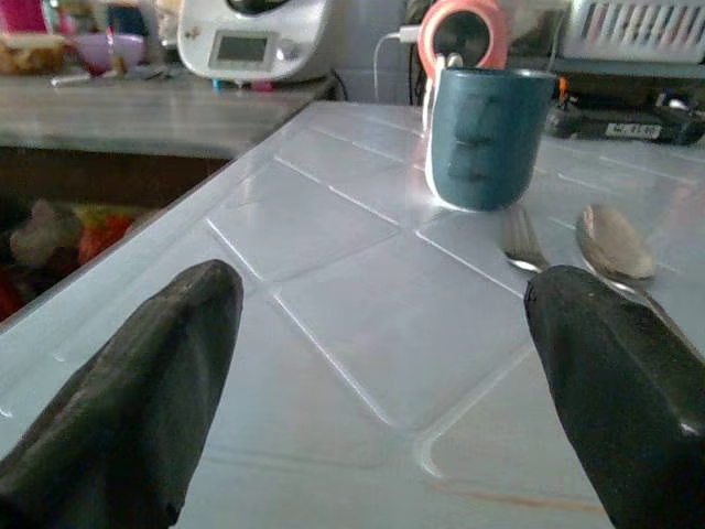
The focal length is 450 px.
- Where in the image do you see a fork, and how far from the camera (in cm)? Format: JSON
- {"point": [521, 239], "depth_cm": 27.8}
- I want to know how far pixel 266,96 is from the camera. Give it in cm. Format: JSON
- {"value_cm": 75.6}
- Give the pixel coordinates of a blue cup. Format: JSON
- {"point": [486, 137]}
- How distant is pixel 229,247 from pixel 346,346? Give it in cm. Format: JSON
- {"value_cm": 10.8}
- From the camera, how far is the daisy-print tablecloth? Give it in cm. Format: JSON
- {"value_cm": null}
